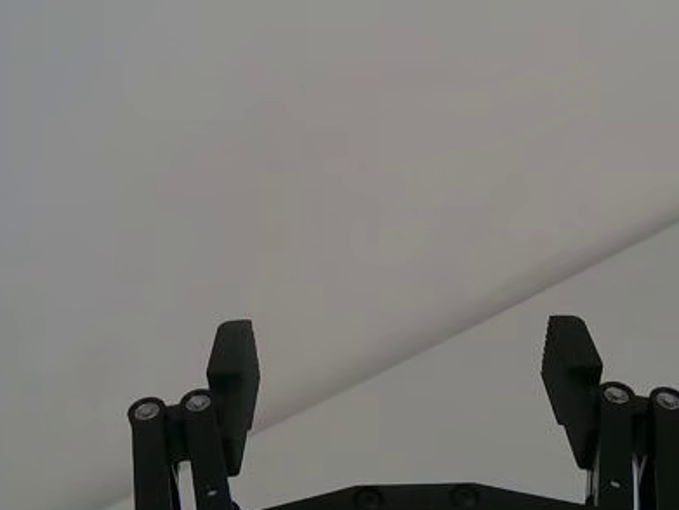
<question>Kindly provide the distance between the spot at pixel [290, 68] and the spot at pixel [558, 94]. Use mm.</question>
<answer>roughly 166 mm</answer>
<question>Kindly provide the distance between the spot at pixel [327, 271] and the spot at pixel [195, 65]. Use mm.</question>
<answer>roughly 119 mm</answer>
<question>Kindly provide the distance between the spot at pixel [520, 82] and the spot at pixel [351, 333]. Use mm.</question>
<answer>roughly 165 mm</answer>
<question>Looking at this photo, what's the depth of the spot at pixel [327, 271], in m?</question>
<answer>roughly 0.347 m</answer>
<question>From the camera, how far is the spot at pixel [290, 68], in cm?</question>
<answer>roughly 30.6 cm</answer>
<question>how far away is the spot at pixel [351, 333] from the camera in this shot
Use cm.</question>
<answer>roughly 36.6 cm</answer>
